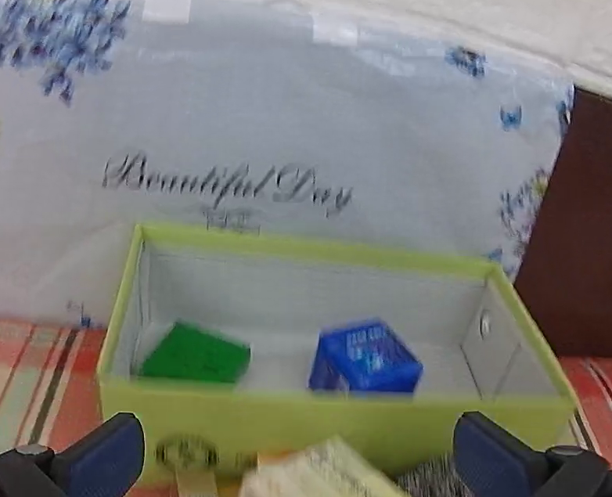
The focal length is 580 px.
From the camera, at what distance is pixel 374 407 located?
29.0cm

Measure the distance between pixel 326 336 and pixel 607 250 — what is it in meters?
0.268

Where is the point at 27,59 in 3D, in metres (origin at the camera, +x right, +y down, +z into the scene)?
(-0.177, -0.123, 0.328)

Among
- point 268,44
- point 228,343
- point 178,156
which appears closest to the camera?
point 268,44

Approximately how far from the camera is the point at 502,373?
404mm

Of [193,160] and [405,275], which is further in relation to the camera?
[405,275]

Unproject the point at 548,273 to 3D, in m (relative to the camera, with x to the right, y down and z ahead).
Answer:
(0.205, 0.020, 0.464)

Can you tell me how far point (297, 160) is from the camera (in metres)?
0.389

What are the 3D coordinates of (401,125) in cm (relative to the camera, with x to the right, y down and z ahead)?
(6.4, -8.4, 38.6)

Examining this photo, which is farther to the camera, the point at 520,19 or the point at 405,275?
the point at 405,275

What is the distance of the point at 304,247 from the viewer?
417 millimetres

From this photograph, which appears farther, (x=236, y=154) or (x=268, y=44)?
(x=236, y=154)

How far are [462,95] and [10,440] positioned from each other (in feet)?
1.222

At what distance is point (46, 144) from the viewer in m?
0.357

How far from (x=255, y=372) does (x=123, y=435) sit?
0.292 metres

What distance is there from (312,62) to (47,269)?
24.5 centimetres

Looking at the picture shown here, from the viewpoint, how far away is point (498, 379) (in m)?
0.409

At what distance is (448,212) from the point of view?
42.2 cm

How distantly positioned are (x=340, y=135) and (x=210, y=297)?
152 mm

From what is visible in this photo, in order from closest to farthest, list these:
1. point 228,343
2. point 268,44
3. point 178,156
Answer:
point 268,44, point 178,156, point 228,343

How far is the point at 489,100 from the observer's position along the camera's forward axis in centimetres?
38.3

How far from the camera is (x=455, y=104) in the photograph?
15.04 inches

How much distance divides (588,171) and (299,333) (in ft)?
0.866
